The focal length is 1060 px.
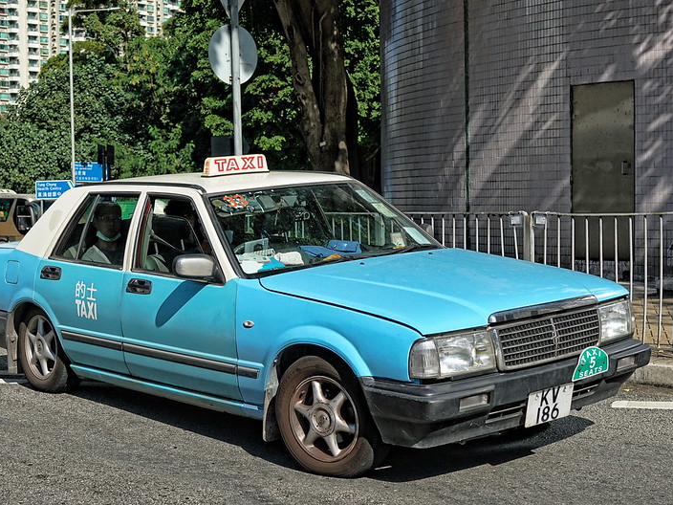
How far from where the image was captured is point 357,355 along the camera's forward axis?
504 cm

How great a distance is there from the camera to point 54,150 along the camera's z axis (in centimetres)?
5380

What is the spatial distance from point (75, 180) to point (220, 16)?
12900mm

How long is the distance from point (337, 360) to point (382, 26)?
40.9ft

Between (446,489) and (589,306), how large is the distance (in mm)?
1220

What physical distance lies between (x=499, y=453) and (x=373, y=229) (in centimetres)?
163

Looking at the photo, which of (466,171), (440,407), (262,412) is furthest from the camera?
(466,171)

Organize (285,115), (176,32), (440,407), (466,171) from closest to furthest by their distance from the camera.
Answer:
1. (440,407)
2. (466,171)
3. (285,115)
4. (176,32)

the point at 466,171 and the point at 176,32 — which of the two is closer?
the point at 466,171

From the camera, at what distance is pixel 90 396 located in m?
7.56

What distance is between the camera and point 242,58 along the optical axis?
449 inches

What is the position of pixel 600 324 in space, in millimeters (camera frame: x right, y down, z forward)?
(1376, 376, 5539)

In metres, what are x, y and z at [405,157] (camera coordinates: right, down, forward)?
(1.02, -1.40, 15.64)

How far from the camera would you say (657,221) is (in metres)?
10.4

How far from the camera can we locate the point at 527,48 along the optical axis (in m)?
13.8

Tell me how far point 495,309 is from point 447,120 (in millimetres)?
10013

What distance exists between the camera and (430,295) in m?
5.14

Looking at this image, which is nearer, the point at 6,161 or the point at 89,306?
the point at 89,306

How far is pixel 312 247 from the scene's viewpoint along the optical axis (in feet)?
20.1

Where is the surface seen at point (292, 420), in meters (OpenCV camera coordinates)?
(-0.23, 0.86, 5.42)

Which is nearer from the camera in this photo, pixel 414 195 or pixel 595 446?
pixel 595 446

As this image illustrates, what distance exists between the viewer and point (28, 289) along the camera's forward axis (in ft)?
24.4

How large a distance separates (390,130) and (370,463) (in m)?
11.6
